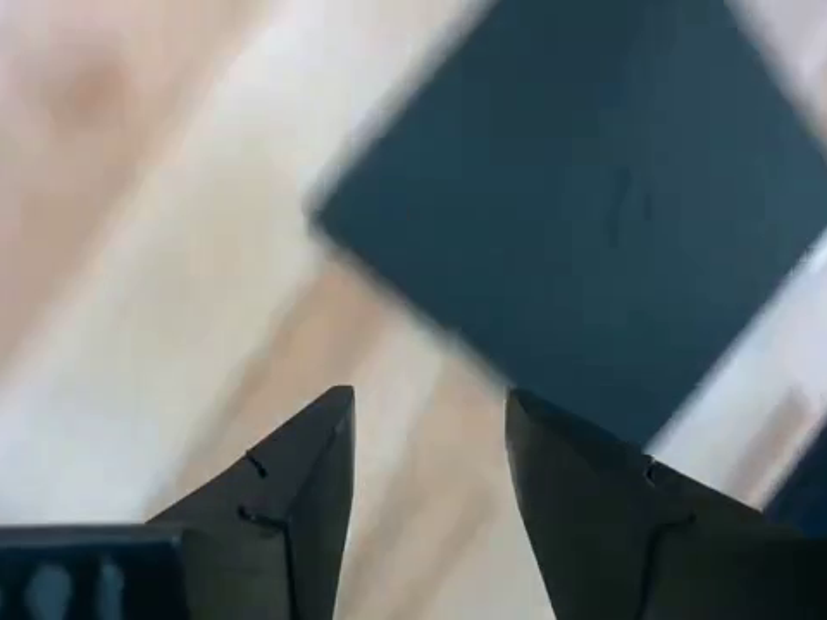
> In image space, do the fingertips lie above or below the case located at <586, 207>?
The fingertips appear below the case located at <586, 207> in the photo.
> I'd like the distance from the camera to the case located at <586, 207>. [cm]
It's roughly 17.7 cm from the lens.
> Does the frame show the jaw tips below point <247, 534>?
No.
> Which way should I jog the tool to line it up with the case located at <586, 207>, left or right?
Hmm, right.
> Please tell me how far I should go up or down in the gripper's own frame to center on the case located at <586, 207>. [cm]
Should be 2.7 cm up.
